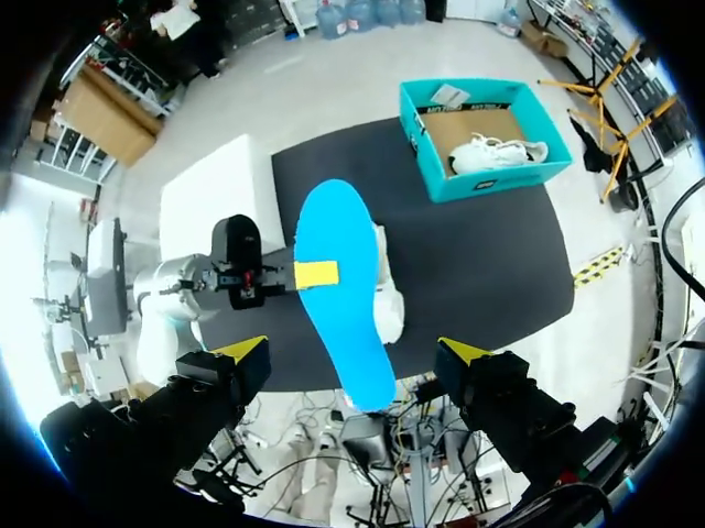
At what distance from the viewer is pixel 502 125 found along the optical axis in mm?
531

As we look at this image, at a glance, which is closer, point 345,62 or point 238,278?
point 238,278

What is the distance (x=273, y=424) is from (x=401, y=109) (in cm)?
195.9

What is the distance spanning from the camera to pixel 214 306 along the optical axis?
23.5cm

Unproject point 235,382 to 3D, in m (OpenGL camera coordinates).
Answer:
(-0.041, -0.043, -0.065)

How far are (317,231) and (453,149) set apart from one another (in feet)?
1.728

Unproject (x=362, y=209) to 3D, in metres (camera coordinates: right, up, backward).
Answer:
(0.010, 0.049, -0.227)

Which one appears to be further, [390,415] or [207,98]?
[207,98]

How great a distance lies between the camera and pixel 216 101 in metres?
1.738

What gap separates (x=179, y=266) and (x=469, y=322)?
605 mm

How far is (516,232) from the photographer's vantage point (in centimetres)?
51.2

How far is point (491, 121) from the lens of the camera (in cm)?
53.9

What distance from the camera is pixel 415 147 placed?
53.7cm

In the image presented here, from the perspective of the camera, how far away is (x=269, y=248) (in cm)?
56.4

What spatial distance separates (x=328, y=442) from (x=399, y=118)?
1806 millimetres

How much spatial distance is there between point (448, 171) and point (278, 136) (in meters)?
1.461

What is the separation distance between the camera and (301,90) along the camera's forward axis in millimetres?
1555

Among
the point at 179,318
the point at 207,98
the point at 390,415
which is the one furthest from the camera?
the point at 207,98

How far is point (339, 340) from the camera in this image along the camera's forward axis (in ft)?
0.747

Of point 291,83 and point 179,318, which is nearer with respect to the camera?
point 179,318

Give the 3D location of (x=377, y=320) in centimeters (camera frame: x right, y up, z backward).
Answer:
(5.4, -13.7, -50.1)

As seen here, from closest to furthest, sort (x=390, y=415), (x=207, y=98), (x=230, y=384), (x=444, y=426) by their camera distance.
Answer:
(x=230, y=384)
(x=444, y=426)
(x=390, y=415)
(x=207, y=98)

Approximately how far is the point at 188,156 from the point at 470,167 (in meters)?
2.395
